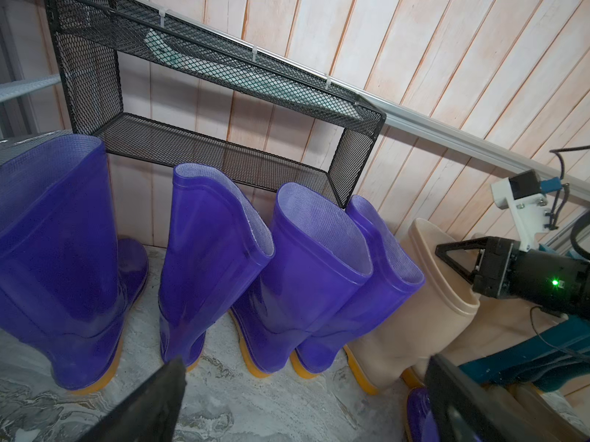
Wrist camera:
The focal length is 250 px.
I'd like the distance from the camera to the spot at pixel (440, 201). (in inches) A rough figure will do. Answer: 22 in
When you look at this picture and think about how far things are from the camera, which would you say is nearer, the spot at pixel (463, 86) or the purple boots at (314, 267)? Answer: the purple boots at (314, 267)
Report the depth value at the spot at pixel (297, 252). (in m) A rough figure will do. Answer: 0.27 m
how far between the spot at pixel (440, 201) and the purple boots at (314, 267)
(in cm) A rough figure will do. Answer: 44 cm
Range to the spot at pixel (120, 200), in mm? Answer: 485 mm
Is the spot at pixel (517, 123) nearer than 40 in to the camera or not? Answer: yes
